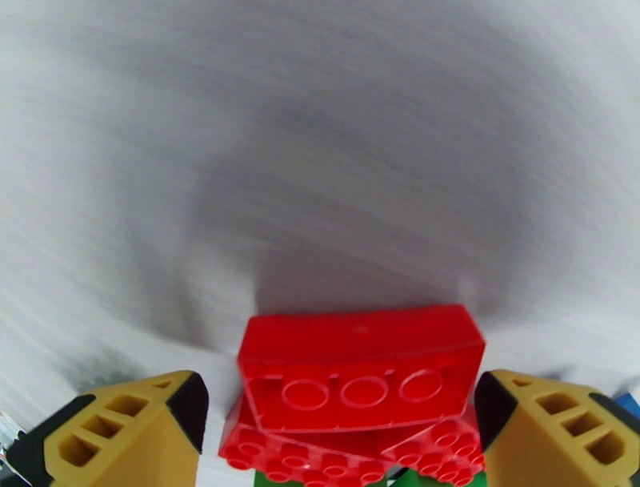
camera depth of point (390, 319): 92 mm.
d(point (346, 455), the red studded plastic bricks seen at (361, 360)): 53 mm.
point (145, 13) to point (146, 111) dist: 29 mm.
camera range to the red studded plastic bricks seen at (361, 360): 77 mm.
